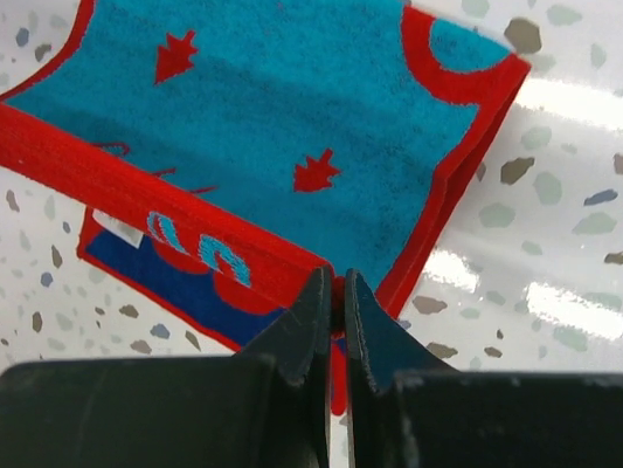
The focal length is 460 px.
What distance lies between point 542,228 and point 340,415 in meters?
0.19

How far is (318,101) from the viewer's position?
0.27 meters

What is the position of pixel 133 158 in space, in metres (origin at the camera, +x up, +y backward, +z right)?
(0.044, -0.275, -0.104)

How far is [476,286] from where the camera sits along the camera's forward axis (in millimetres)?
270

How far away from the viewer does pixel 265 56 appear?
276mm

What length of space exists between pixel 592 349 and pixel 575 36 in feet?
0.56

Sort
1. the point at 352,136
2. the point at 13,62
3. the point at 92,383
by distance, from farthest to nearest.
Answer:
the point at 13,62 > the point at 352,136 > the point at 92,383

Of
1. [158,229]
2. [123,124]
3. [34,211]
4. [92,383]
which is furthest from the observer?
[34,211]

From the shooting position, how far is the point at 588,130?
0.23 m

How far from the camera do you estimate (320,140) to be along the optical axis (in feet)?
0.88

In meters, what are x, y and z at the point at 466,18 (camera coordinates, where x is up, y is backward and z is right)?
(0.118, -0.242, 0.085)

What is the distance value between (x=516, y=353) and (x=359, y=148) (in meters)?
0.15

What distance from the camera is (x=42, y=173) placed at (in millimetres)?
212

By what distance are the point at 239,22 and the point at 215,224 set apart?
0.16m

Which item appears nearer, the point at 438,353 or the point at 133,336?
the point at 438,353

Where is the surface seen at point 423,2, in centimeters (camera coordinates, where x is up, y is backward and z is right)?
(12.9, -24.8, 6.2)

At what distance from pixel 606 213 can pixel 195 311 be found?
10.93 inches

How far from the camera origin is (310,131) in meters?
0.27

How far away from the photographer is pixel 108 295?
1.270ft

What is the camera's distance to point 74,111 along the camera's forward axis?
28.4cm

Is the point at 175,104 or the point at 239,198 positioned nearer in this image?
the point at 239,198

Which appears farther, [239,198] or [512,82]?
[239,198]

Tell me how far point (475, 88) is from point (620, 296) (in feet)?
0.46
